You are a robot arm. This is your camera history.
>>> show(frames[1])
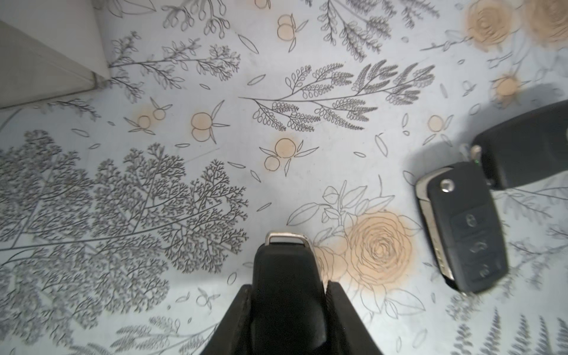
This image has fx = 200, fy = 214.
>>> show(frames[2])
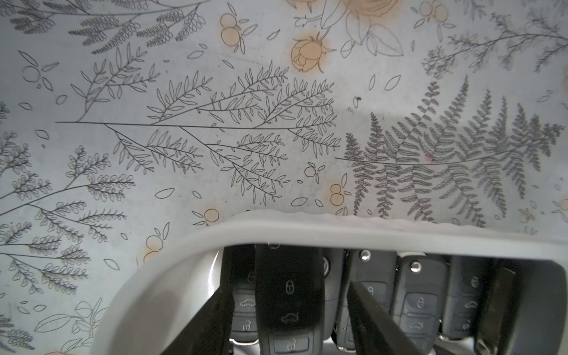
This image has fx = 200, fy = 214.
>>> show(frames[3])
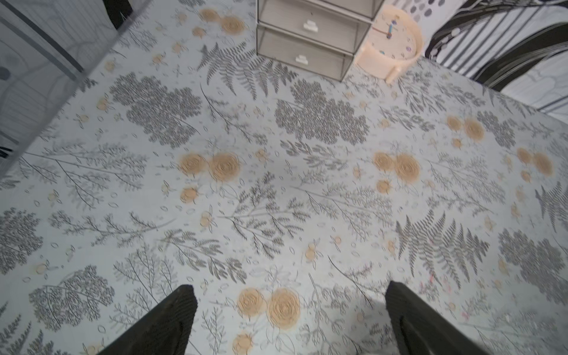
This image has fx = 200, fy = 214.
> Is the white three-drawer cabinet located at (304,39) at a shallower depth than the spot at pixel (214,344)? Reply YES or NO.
NO
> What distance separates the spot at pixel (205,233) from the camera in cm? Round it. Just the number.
25
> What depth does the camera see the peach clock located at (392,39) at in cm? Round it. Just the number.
35
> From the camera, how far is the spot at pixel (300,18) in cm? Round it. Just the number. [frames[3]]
27
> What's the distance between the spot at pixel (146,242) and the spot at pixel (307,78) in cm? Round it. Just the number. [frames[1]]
12
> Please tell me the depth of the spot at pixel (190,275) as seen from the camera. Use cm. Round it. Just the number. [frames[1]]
11
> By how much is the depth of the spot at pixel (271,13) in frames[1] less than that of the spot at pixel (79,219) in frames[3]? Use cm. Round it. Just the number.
12
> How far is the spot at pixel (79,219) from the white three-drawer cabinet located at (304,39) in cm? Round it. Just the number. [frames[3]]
36
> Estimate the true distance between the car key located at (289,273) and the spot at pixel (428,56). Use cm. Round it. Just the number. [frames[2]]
15
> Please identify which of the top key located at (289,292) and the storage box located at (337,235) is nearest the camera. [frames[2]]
storage box
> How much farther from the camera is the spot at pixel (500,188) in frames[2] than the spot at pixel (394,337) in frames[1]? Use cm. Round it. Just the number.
2
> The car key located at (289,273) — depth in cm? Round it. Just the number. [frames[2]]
9
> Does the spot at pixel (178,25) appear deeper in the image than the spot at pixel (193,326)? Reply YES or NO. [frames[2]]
YES
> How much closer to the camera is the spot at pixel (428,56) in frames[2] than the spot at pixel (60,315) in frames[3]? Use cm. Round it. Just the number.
8
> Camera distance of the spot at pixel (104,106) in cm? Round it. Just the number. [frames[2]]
11
